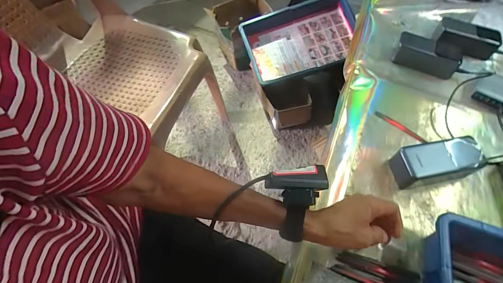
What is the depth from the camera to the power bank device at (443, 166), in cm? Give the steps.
Edges: (390, 170), (482, 150)
Actual span across the line of sight ≈ 14.8 cm
Span in the image = sqrt((482 - 390)^2 + (170 - 150)^2) = 94 px
Focal length ≈ 280 px
Distance from the camera = focal length * actual span / span in the image = 280 * 14.8 / 94 = 44.1 cm
